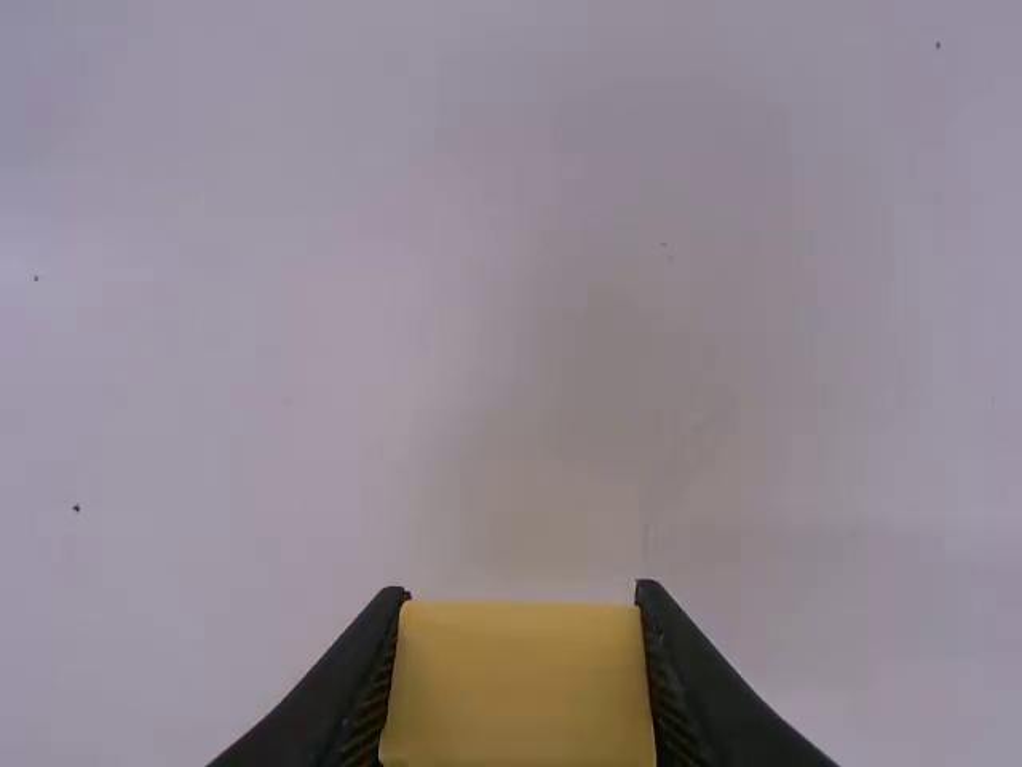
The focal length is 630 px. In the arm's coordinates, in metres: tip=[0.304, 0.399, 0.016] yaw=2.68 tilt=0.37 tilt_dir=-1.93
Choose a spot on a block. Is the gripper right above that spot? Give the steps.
Block: pixel (521, 687)
Spot straight below the gripper: (517, 620)
Gap right in the picture ≈ 0.001 m
Gap up in the picture ≈ 0.000 m
Picture right, in the arm's axes = (cos(yaw), sin(yaw)) = (cos(2.68), sin(2.68)) = (-0.895, 0.445)
Picture up, in the arm's axes = (-sin(yaw), cos(yaw)) = (-0.445, -0.895)
Move = gap right · picture right + gap up · picture up = 0.001 · (-0.895, 0.445) + 0.000 · (-0.445, -0.895) = (-0.001, 0.000) m
Goal = tip + move = (0.304, 0.399) + (-0.001, 0.000) = (0.303, 0.399) m
Length of the move = √((-0.001)² + 0.000²) = 0.001 m
Lined up (within 0.02 m)? 0.001 < 0.02, so yes
